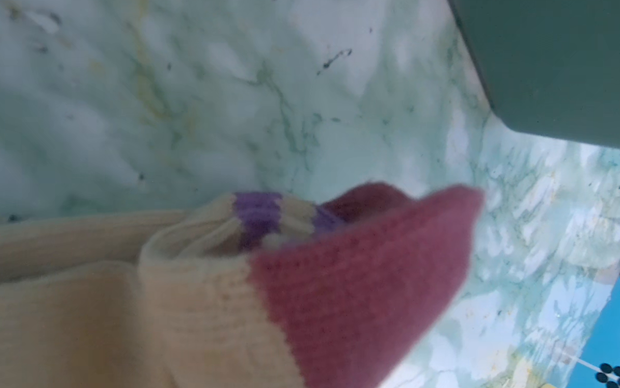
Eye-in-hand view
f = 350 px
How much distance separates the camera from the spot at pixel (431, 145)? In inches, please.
That's 5.9 inches.
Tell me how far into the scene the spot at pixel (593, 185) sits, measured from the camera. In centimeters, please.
That's 31.5 centimeters.
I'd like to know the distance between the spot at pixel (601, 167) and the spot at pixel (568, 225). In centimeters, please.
Roughly 5.6 centimeters.
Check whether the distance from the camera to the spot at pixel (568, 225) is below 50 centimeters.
Yes.
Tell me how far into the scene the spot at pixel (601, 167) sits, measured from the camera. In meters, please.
About 0.316 meters from the camera.
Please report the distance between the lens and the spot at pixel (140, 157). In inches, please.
It's roughly 3.0 inches from the lens.
